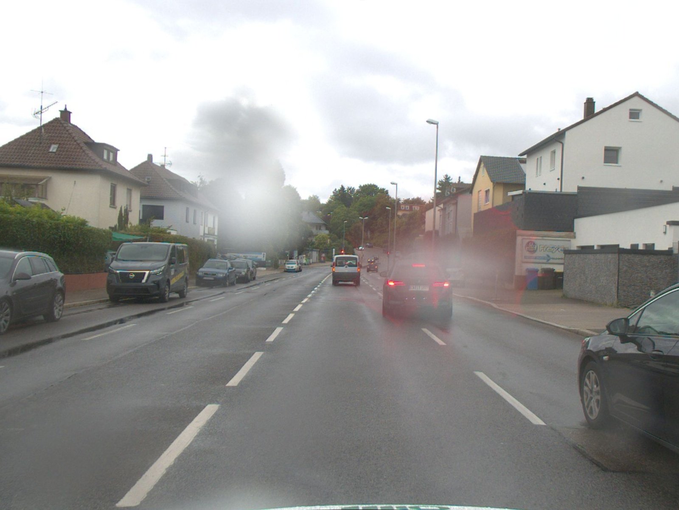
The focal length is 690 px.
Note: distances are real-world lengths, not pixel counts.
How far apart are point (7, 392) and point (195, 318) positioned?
9.98 metres

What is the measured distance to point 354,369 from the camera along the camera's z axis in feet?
31.5

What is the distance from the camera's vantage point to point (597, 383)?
6.40 meters

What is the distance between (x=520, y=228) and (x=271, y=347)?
26.5 meters

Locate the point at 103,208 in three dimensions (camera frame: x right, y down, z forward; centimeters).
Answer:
(-1555, -290, 4560)

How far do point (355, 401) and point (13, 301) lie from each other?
8404mm

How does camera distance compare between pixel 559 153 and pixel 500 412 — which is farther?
pixel 559 153

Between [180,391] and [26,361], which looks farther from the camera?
[26,361]

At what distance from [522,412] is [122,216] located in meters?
40.7

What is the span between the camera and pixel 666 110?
42.9m

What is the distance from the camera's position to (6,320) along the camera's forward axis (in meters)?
13.1

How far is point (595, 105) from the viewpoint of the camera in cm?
4723

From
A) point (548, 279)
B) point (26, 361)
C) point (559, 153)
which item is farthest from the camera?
point (559, 153)

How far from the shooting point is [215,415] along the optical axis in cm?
682

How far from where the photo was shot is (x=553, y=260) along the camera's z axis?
3510 centimetres

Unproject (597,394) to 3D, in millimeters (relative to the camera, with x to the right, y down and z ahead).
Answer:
(2442, 1255, 6428)

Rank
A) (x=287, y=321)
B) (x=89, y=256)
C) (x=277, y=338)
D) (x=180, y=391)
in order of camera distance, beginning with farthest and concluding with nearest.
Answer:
(x=89, y=256) → (x=287, y=321) → (x=277, y=338) → (x=180, y=391)

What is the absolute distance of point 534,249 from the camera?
115 feet

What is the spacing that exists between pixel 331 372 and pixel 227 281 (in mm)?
29430

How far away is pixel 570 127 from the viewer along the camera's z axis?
42.9m

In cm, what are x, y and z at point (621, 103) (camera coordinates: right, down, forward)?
(1786, -915, 4284)

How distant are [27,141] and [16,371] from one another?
41892 millimetres
